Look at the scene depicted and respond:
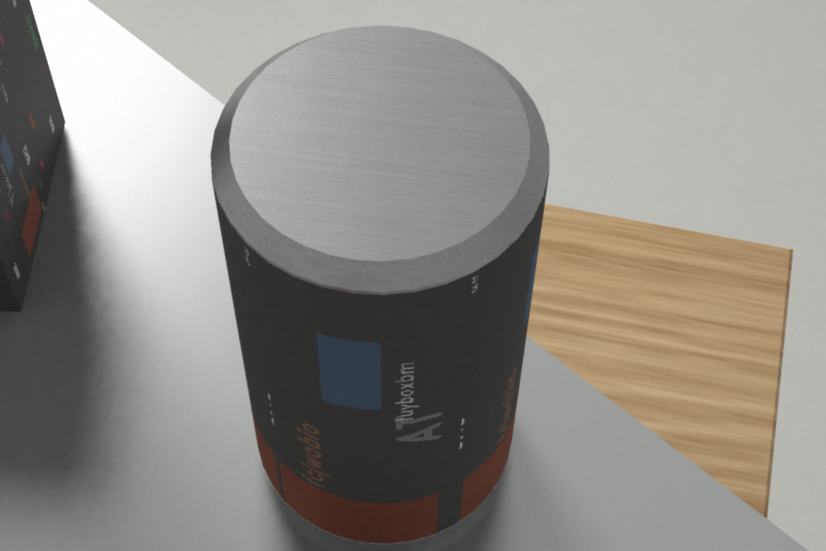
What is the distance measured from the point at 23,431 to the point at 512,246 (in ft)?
0.551

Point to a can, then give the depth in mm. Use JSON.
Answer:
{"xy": [381, 272], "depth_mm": 267}

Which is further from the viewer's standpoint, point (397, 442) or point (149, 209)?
point (149, 209)

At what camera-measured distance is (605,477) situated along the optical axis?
1.237 feet

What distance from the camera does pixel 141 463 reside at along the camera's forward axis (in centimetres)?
37.8

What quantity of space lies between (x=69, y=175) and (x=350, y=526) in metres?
0.145

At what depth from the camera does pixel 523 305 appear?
305 millimetres

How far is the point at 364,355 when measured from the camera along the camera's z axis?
286 millimetres

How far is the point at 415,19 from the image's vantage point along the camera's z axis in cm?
203.9

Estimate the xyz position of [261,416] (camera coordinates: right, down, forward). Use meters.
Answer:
(-0.035, 0.033, 0.339)

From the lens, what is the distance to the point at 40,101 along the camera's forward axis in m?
0.412

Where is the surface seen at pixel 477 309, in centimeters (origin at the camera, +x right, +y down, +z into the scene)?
(1.2, 0.7, 28.3)

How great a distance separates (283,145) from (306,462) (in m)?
0.087

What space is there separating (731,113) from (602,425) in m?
1.628

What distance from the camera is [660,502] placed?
37.3 cm

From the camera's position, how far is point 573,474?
1.238 feet

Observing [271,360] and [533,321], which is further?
[533,321]

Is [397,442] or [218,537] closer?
[397,442]
